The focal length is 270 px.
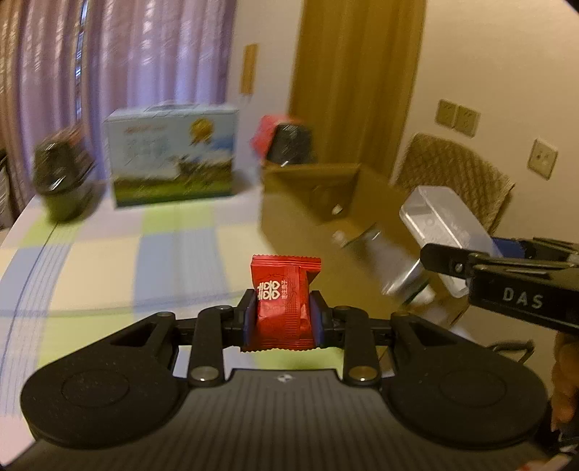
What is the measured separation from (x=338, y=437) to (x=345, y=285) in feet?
0.810

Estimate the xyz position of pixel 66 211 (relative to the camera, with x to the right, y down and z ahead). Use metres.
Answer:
(-0.452, -0.042, 0.423)

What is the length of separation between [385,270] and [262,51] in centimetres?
89.4

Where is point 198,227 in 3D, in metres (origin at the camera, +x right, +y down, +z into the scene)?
(-0.165, -0.008, 0.501)

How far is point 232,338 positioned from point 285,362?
8.97 inches

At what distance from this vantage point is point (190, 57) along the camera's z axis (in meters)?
1.121

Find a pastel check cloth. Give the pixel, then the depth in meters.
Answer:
(109, 246), 0.412 meters

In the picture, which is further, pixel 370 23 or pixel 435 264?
pixel 370 23

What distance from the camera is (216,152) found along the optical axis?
537mm

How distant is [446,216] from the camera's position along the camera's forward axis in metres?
0.163

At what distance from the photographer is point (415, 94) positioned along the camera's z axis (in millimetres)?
843

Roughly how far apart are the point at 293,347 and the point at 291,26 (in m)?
0.819

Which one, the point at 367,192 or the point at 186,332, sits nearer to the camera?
the point at 186,332

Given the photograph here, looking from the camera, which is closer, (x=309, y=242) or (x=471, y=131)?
(x=309, y=242)

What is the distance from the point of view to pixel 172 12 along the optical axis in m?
0.948

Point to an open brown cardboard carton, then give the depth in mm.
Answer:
(318, 181), 501 mm

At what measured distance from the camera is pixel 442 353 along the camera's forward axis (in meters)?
0.062

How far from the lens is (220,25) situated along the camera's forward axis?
3.537 ft

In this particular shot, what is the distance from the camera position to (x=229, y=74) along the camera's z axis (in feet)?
3.994
